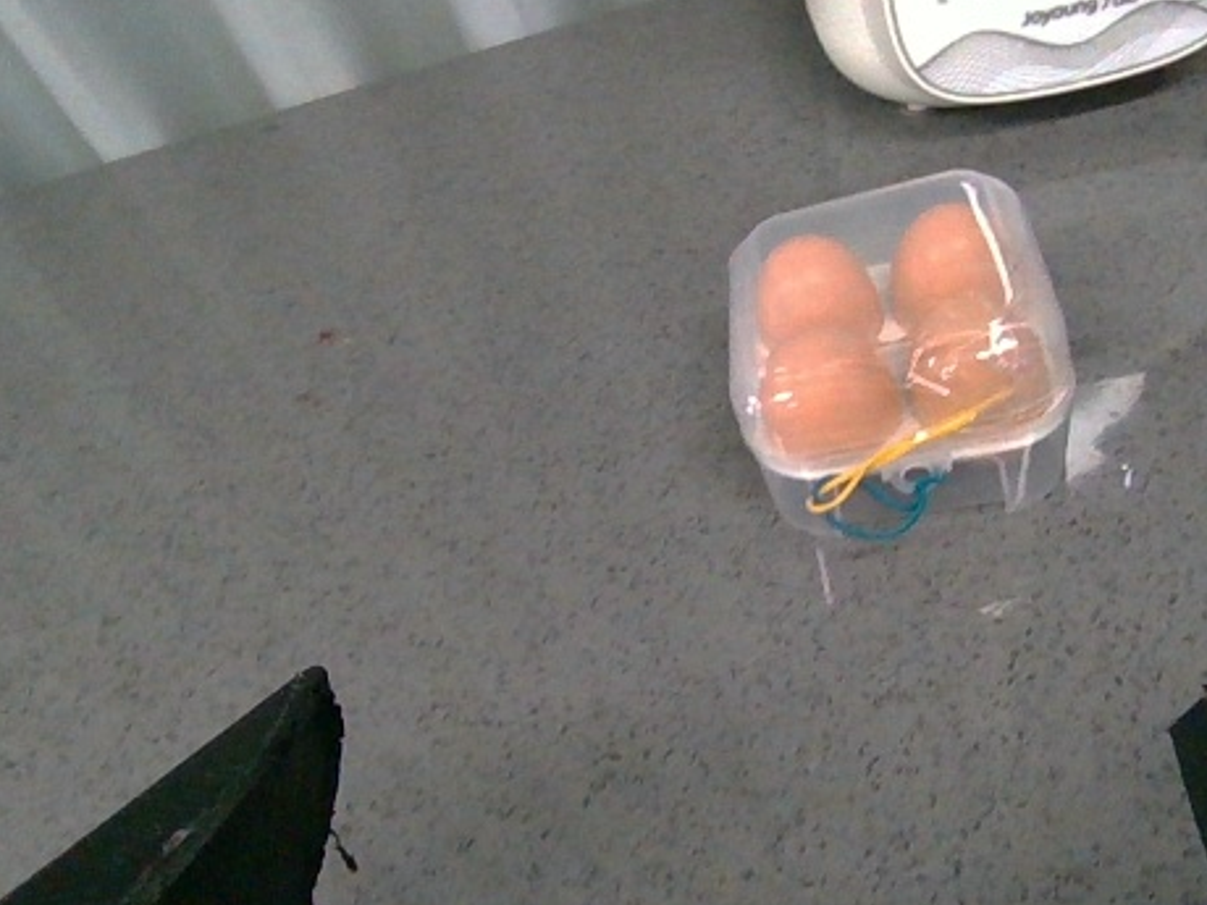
(1) With the gripper opened to 20 mm, will the smooth orange-brown egg at (814, 281) fit between the fingers? (Y/N)
Solution: N
(2) Quick one: depth of the smooth orange-brown egg at (814, 281) in mm? Tell me briefly.
Solution: Measured from the camera, the smooth orange-brown egg at (814, 281) is 335 mm away.
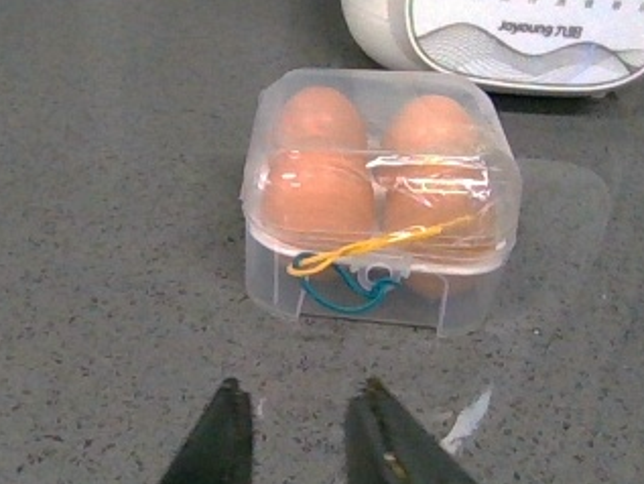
(3) Quick one: depth of the smooth orange-brown egg at (315, 196) in mm? Tell me briefly.
Solution: Measured from the camera, the smooth orange-brown egg at (315, 196) is 287 mm away.
